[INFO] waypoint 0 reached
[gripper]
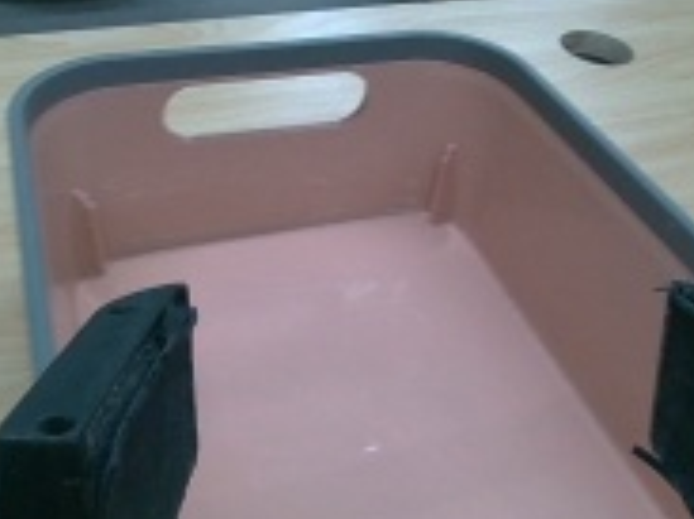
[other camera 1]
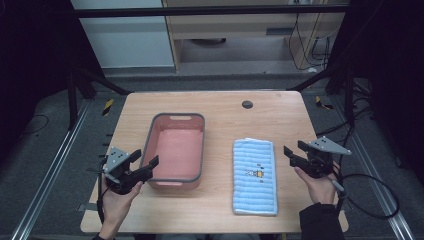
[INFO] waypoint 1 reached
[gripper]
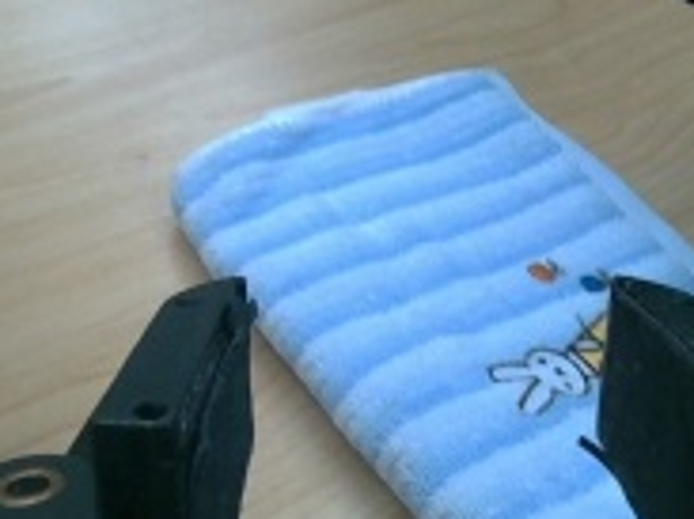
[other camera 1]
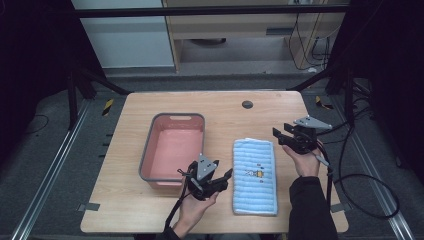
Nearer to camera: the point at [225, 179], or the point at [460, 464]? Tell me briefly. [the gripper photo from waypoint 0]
The point at [460, 464] is nearer.
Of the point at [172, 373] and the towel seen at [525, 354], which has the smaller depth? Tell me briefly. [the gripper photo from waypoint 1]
The point at [172, 373] is closer.
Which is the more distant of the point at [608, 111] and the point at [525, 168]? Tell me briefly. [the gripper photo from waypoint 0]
The point at [608, 111], I'd say.
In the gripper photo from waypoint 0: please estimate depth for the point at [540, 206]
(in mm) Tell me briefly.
Its depth is about 322 millimeters.
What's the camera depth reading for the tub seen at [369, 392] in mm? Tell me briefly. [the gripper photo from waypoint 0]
Somewhere near 303 millimeters.
